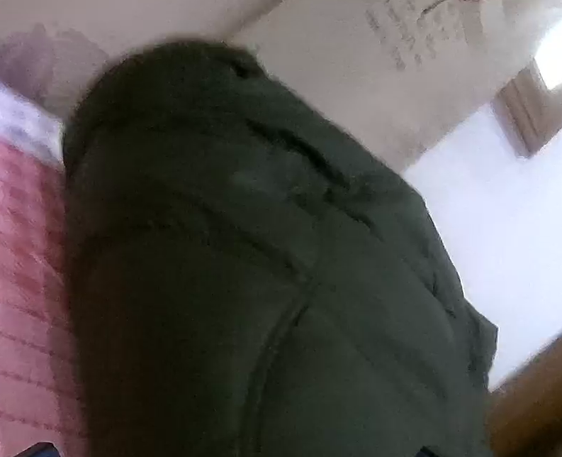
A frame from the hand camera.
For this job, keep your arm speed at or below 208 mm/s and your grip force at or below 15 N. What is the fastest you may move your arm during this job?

I may move my arm at up to 208 mm/s.

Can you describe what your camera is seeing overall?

A dark green, padded fabric item with seams and creases fills most of my view. Behind it are a beige surface with faint writing and a white area on the right, with reddish-pink fabric on the left. The picture is tilted and rather blurry.

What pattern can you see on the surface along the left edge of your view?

A grid of pale lines

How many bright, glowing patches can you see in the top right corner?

There is one bright patch in the top right corner.

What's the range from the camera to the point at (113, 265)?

212 millimeters

